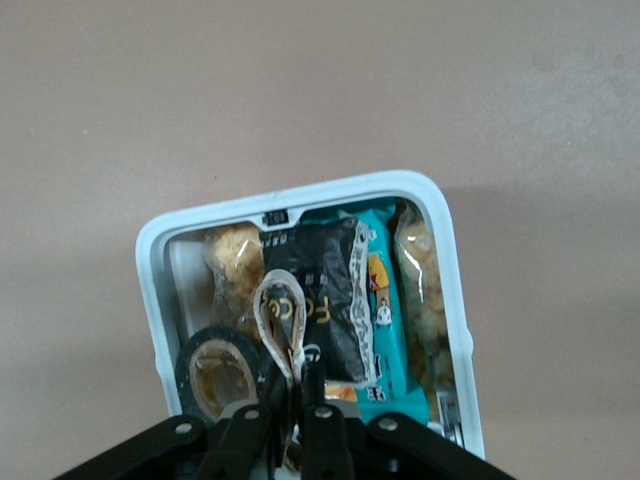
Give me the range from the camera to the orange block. no orange block visible
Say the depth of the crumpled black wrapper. about 17.0 cm
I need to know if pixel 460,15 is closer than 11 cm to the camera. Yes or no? no
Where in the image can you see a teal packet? 384,329
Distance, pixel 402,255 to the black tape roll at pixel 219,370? about 10.4 cm
